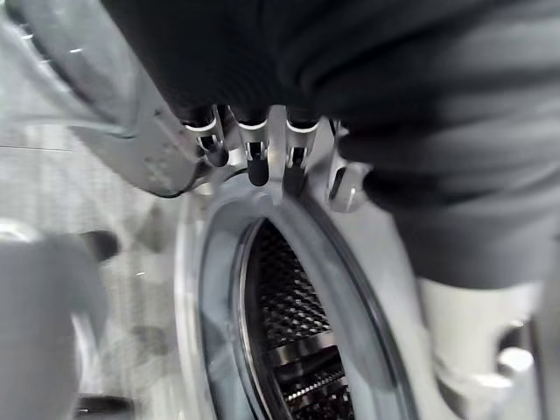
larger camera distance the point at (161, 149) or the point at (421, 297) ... point at (161, 149)
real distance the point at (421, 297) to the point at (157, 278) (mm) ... 603
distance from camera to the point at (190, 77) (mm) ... 83
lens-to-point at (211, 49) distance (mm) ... 68
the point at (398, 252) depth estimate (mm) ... 146
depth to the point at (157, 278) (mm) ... 590
